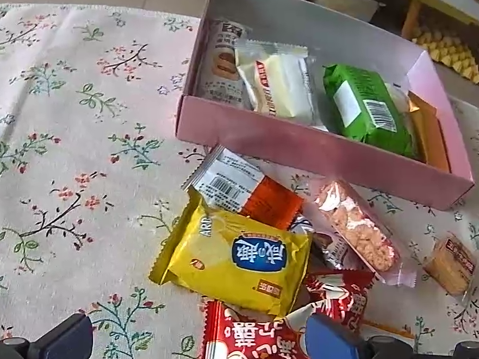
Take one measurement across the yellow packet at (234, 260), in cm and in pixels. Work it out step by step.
Actual span ≈ 8.3 cm
Opposite edges: (170, 234), (299, 286)
Span in the image = √((299 - 170)² + (286 - 234)²) = 139 px
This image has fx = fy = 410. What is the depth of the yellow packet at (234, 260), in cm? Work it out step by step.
Distance = focal length · actual span / span in the image = 410 · 8.3 / 139 = 24.5 cm
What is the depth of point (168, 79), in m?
0.333
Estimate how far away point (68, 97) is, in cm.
30.4
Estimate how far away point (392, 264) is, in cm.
24.6
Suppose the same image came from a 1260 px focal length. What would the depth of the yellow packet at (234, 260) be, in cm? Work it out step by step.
Distance = focal length · actual span / span in the image = 1260 · 8.3 / 139 = 75.2 cm
